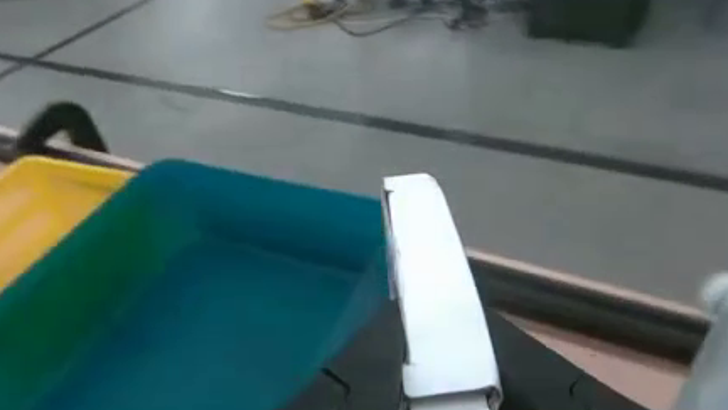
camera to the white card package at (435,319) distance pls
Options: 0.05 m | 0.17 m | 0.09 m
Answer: 0.09 m
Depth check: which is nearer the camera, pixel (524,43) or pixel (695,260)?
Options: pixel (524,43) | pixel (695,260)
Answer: pixel (695,260)
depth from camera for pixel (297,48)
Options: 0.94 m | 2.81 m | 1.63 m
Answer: 2.81 m
